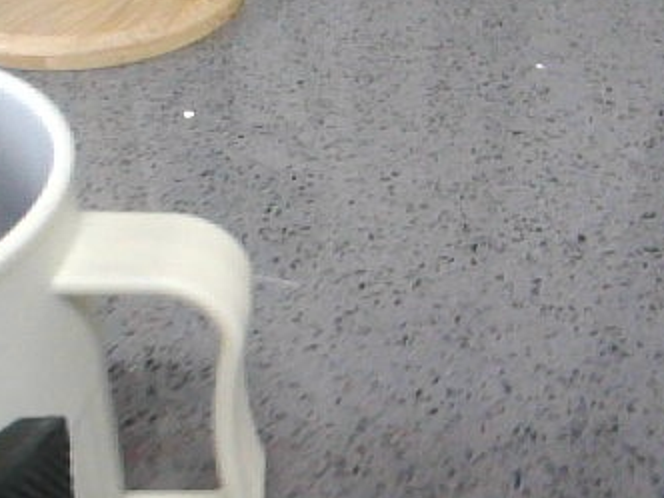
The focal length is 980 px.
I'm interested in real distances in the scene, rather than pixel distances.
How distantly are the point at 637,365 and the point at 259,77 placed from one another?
7.21 inches

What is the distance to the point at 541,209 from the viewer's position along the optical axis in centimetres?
29.6

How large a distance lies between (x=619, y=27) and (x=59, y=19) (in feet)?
0.714

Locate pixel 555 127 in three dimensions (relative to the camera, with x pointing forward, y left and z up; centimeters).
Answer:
(33.2, -7.6, 4.2)

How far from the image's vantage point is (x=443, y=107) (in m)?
0.344

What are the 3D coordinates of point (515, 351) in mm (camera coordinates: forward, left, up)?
(249, -47, -26)

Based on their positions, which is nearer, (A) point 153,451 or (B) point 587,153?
(A) point 153,451

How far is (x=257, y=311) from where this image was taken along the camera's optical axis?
263 mm

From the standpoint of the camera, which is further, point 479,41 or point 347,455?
point 479,41

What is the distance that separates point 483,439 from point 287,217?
0.100 m

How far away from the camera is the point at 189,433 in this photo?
0.759 ft

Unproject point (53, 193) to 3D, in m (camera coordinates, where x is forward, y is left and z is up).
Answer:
(0.150, 0.042, 0.008)

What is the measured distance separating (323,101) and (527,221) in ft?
0.310

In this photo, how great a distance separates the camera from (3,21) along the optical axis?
376 millimetres

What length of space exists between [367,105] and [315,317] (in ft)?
0.363

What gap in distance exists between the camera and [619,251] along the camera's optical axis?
279 mm

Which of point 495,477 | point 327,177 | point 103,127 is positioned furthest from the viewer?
point 103,127

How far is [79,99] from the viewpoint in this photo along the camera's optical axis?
0.353 metres

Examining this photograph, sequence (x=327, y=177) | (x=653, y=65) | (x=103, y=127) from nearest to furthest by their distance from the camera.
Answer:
(x=327, y=177), (x=103, y=127), (x=653, y=65)

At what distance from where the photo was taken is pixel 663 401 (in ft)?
0.768

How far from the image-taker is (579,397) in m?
0.236

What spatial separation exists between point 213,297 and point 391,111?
20.0cm
